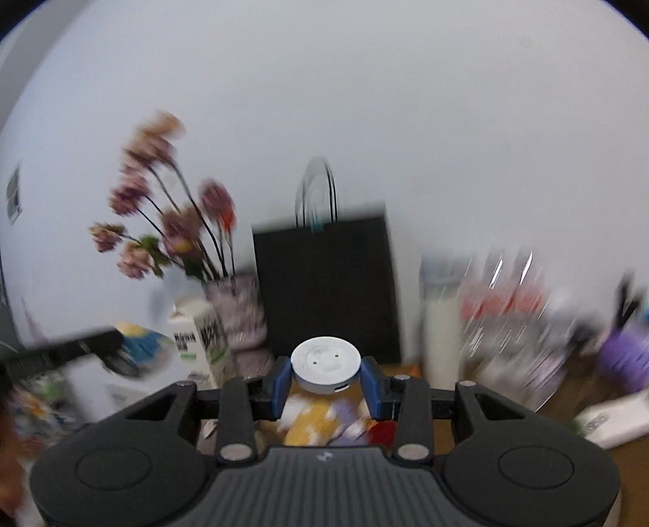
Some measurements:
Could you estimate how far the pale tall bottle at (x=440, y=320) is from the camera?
Approx. 430 mm
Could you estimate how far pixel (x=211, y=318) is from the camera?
Approx. 534 mm
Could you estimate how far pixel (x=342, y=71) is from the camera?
Approx. 499 mm
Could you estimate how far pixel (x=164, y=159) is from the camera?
Approx. 362 mm
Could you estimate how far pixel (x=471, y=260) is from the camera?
Approx. 538 mm
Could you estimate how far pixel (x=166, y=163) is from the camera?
Approx. 373 mm
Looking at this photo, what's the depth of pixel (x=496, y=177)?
Approx. 486 mm
